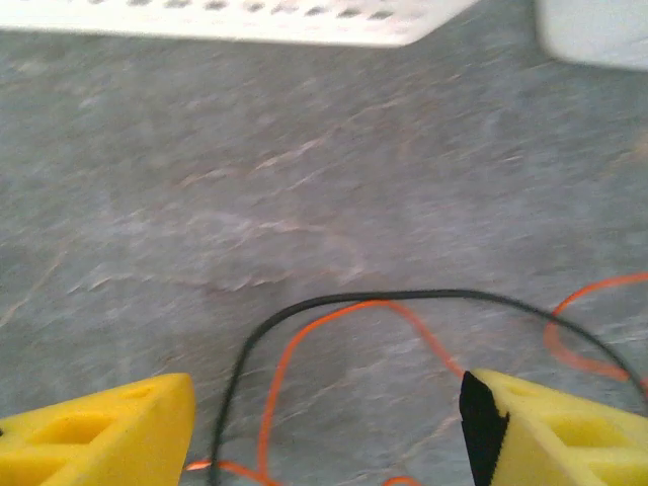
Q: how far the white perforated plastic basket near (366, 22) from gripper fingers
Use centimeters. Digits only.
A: 12.0
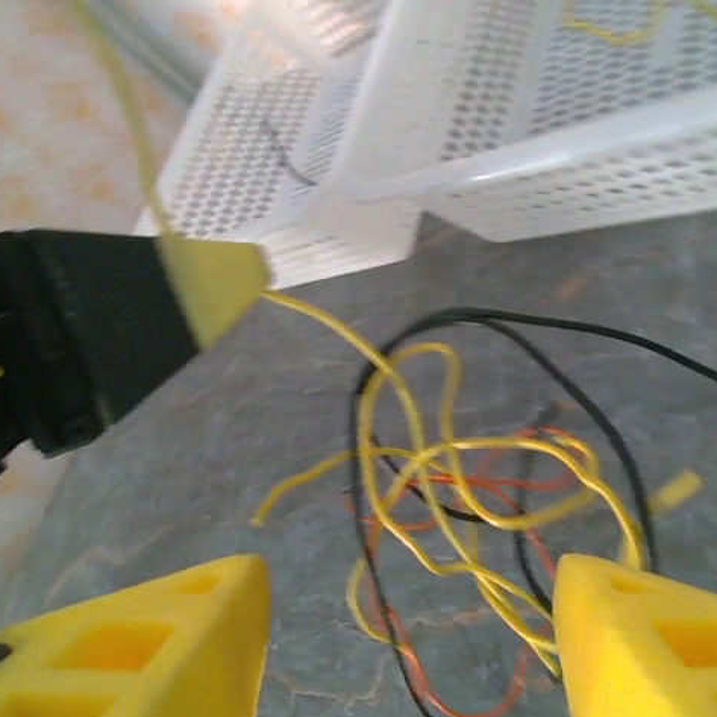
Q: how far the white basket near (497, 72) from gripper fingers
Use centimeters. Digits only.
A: 39.3
